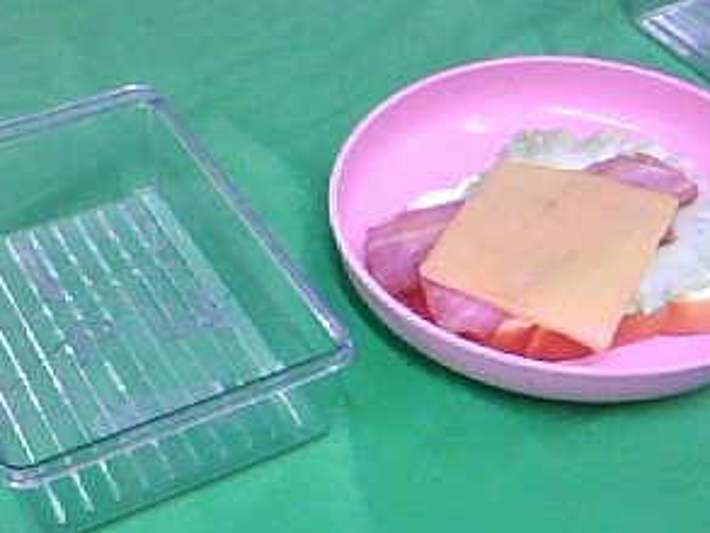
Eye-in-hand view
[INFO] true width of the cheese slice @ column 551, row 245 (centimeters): 8
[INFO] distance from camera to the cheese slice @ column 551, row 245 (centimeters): 49
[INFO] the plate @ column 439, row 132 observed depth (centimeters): 57
